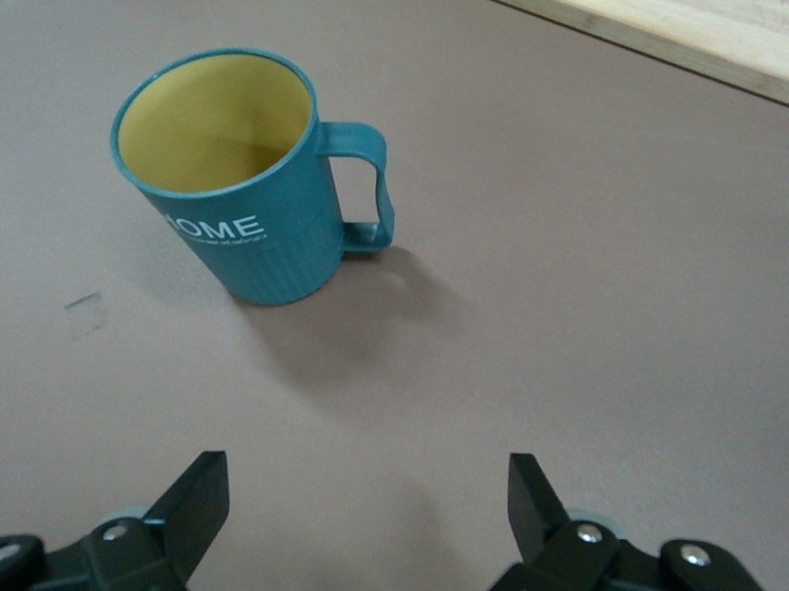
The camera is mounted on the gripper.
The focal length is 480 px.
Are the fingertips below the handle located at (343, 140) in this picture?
Yes.
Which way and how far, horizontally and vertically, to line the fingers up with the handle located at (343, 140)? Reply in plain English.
Needs 1.2 cm left and 12.4 cm up to point at the handle located at (343, 140).
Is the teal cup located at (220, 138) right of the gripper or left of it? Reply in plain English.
Left.
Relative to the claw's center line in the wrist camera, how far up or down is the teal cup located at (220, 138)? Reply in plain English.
A correction of 13.7 cm up.
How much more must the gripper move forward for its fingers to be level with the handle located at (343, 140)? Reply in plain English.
Close to 4.1 cm.
